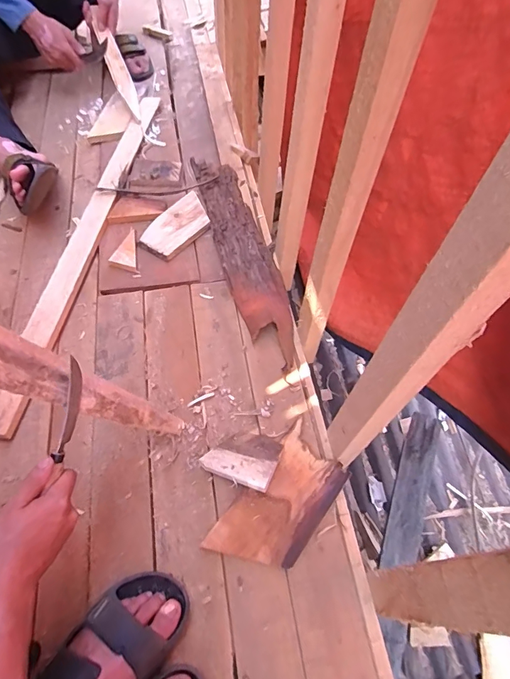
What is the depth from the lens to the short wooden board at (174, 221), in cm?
86.6
